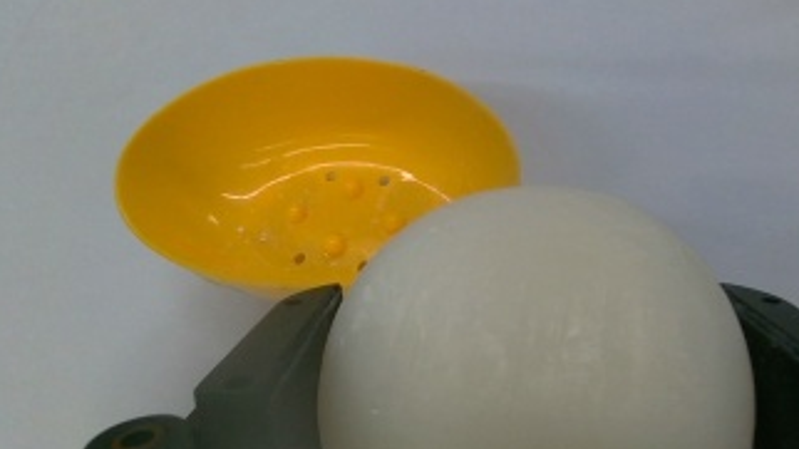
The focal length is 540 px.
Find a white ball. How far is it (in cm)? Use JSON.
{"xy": [534, 398], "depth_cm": 6.4}
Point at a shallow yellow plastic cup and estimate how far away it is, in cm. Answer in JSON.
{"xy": [313, 150], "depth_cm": 18.8}
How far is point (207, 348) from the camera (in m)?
0.203
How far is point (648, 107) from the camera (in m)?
0.201
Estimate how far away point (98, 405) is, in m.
0.204
